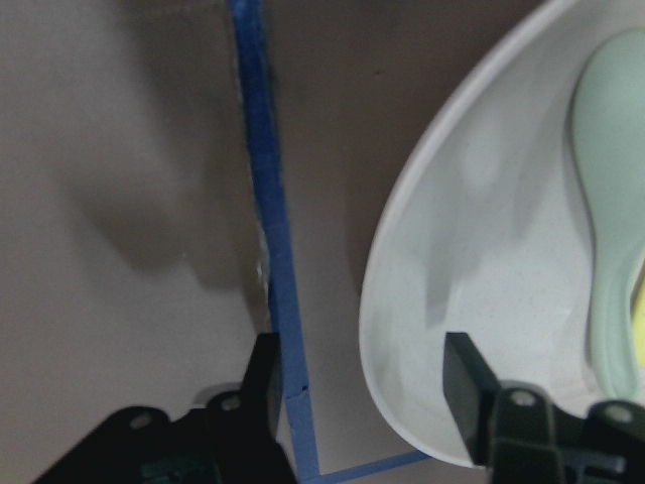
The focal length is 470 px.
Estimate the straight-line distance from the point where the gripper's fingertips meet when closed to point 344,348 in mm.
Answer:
21

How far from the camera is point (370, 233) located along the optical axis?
15.3 centimetres

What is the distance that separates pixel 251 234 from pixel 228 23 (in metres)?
0.06

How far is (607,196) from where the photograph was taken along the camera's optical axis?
149mm

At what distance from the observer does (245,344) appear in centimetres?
16.6

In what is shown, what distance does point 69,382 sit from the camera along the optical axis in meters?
0.16

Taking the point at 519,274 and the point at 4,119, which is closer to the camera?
the point at 4,119

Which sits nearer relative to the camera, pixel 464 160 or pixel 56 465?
pixel 56 465

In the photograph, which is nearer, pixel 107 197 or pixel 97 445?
pixel 97 445

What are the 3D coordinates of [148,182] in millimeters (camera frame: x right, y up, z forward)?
(-49, 16, 127)

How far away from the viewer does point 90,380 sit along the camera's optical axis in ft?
0.52

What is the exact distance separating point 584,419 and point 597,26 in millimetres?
100

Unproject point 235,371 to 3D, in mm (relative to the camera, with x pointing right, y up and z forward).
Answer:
(-35, -48, 172)

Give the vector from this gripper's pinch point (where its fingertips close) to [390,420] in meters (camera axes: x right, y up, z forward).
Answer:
(0.009, -0.022, -0.001)

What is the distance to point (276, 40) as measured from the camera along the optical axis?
0.379 feet

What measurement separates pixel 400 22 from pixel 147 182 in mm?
78

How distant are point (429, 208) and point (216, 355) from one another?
8.9cm

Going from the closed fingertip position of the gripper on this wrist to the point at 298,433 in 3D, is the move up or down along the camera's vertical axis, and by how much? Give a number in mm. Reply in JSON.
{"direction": "down", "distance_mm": 44}

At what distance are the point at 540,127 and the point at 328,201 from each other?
6.6cm

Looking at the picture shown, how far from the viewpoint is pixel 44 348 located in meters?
0.15

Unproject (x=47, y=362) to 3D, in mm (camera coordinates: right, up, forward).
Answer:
(-90, -39, 150)

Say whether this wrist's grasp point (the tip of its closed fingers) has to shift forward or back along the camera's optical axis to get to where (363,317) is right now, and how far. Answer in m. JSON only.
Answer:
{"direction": "back", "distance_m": 0.034}

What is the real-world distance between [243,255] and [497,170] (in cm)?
8.1

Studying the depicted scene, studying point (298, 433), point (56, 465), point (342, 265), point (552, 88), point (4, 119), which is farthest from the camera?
point (298, 433)

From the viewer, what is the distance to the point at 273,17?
112 mm

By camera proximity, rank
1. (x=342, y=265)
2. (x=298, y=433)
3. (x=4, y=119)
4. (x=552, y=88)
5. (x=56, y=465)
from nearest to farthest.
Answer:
1. (x=56, y=465)
2. (x=4, y=119)
3. (x=552, y=88)
4. (x=342, y=265)
5. (x=298, y=433)

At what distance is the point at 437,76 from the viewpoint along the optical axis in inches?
5.11
